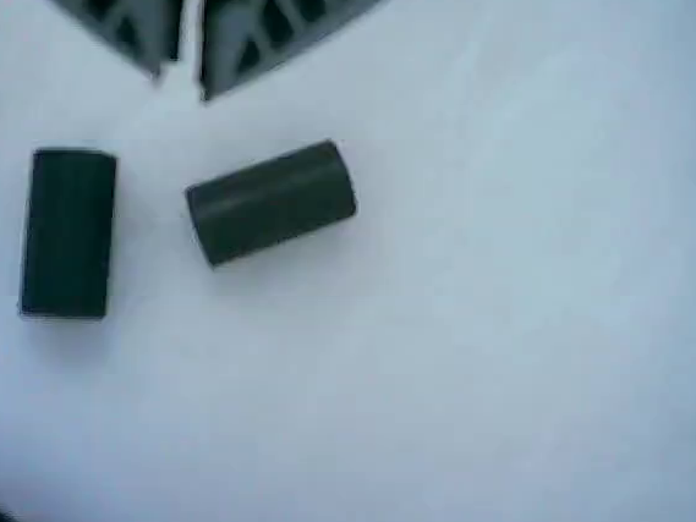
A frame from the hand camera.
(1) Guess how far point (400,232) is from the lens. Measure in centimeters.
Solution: 28.9
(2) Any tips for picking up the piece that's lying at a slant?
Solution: Rotate the jaws so they close across its narrow side, and grip gently so it doesn't roll.
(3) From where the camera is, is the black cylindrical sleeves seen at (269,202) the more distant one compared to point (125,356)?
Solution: no
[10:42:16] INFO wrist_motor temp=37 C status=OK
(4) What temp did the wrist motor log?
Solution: 37 C
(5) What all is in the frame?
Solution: Two dark cylinders on a pale surface, grey gripper fingers at the top, and a bit of something dark in the bottom-left corner.
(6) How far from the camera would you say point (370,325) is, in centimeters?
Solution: 28.8
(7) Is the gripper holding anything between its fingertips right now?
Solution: No, there's nothing between the fingertips.
